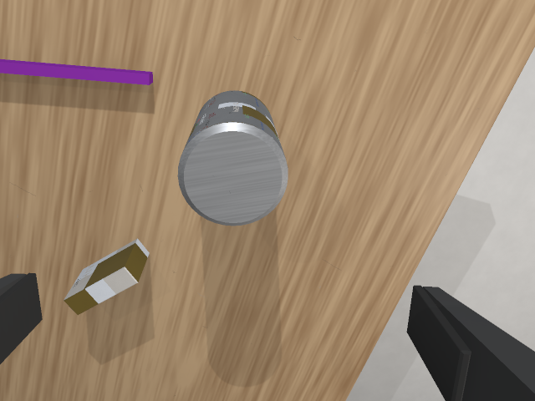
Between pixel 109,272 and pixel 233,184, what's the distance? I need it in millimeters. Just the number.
175
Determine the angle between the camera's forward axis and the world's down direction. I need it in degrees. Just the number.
24
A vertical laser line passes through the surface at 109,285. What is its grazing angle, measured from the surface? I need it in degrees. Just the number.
90
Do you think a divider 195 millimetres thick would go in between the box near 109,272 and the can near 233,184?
no
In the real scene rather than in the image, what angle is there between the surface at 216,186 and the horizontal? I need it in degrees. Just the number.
0
